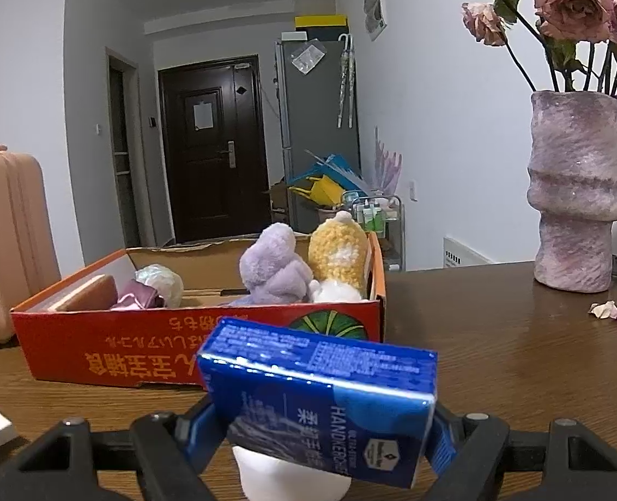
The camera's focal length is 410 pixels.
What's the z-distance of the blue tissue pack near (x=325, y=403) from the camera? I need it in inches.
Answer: Approximately 3.9 in
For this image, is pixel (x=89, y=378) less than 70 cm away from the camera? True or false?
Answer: True
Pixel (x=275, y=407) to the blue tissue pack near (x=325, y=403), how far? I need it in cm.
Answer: Approximately 1.5 cm
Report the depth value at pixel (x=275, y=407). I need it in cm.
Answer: Approximately 10.6 cm
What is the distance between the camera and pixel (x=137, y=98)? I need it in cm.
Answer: Approximately 372.9 cm
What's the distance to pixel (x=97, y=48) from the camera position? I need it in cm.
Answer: Approximately 273.0 cm
